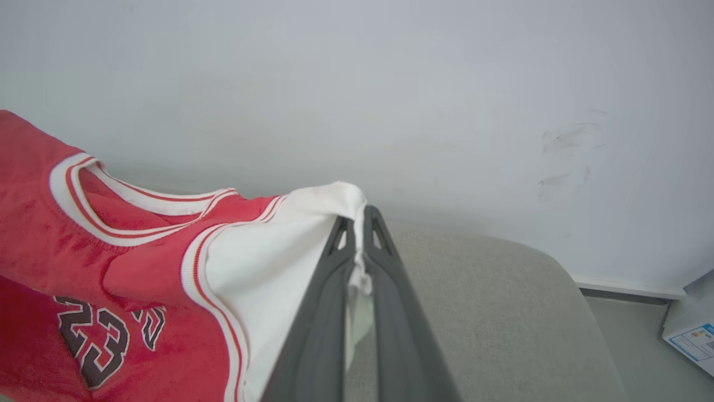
Which is farther away in this picture, pixel (501,112) or pixel (423,158)? Answer in a sentence.
Pixel (423,158) sits farther back.
What's the length of the vector from pixel (575,322) to pixel (423,158)? Tell me briefly.
Around 13.4 inches, point to point.
Pixel (622,273) is how far from the camera? Answer in a sentence.
The camera is 26.3 inches from pixel (622,273).
Find out if pixel (412,115) is farther than 30 inches from the camera
nope
Q: distance between pixel (109,53) and pixel (412,115)? Tell me briefly.
Approximately 21.8 inches.
